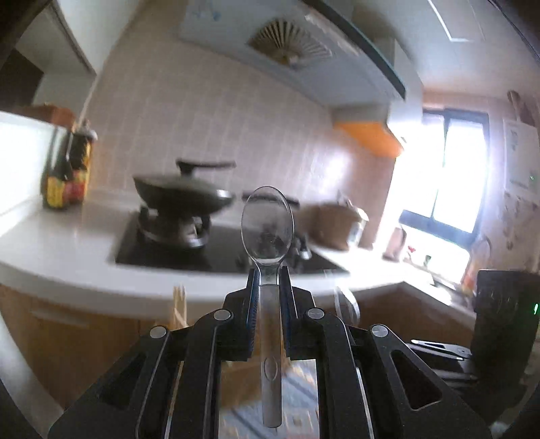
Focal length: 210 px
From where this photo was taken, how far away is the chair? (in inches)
I can't see the chair here.
Find the distance between pixel (242,119) and pixel (406,294). (in inches)
44.3 in
What's the range from the camera to pixel (377,172)? (in inches)
54.0 in
At which pixel can you see the black wok, and how far away, in inches?
(184,196), 17.7 in
